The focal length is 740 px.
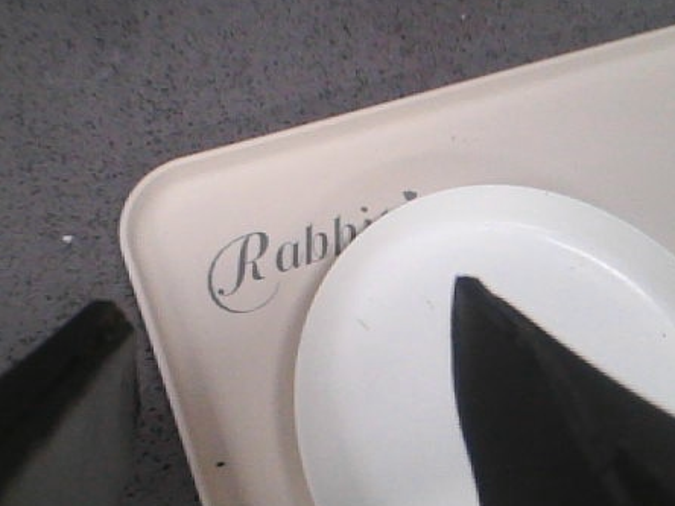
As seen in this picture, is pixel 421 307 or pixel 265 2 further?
pixel 265 2

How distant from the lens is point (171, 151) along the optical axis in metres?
0.325

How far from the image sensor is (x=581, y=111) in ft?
1.229

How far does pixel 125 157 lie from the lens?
32.0cm

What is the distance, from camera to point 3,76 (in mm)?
325

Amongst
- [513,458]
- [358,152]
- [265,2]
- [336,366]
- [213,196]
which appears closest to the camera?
[513,458]

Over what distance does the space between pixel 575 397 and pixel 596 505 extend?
1.2 cm

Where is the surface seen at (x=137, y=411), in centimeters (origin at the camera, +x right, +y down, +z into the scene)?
(-3.3, 2.6, 12.4)

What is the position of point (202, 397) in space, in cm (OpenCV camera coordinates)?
(-5.1, 5.4, 28.5)

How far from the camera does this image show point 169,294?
0.298 metres

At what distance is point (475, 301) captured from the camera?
0.119 m

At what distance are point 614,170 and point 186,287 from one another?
0.688ft

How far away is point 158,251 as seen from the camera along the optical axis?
0.304 m

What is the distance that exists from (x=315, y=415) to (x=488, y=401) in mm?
179

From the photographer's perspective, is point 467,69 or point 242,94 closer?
point 242,94

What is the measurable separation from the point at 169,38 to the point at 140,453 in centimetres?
19.1

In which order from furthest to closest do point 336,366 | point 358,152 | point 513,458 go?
point 358,152
point 336,366
point 513,458

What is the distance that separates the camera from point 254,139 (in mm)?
318

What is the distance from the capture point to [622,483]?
7.7 centimetres

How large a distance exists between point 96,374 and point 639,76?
1.197 ft

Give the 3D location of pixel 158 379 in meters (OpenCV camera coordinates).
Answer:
(-0.068, 0.048, 0.287)

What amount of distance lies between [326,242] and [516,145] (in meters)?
0.109

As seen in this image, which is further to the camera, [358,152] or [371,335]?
[358,152]
